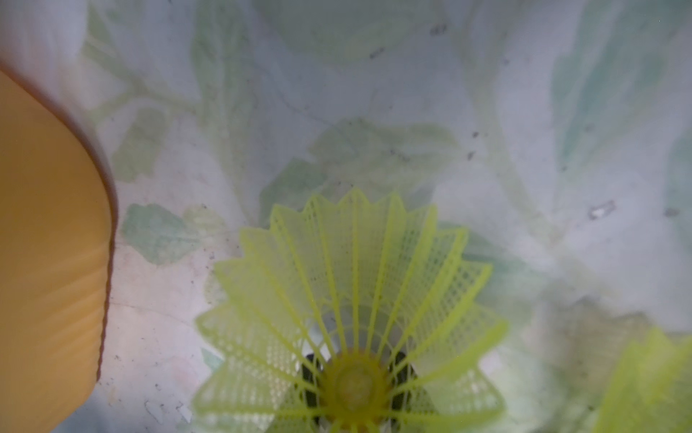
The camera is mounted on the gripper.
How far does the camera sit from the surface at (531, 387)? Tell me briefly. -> 87 mm.
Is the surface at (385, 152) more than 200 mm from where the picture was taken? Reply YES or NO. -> NO
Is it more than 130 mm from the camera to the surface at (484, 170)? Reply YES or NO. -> NO
